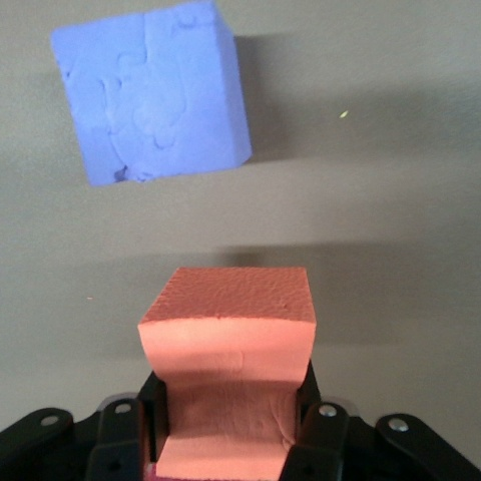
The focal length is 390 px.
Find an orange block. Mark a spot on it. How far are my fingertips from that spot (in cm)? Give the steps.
Where the fingertips would meet: pixel (235, 391), depth ≈ 16.4 cm
Orange block: pixel (226, 331), depth ≈ 12.9 cm
Ahead = object depth - fingertip depth = 12.9 - 16.4 = -3.5 cm
Right of the fingertips ≈ -0.1 cm
Down from the fingertips ≈ -3.4 cm
Straight-line distance = √(ahead² + right² + down²) = √((-3.5)² + (-0.1)² + (-3.4)²) = 4.9 cm
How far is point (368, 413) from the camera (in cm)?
25.3
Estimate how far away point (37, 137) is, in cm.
21.3
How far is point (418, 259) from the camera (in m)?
0.218
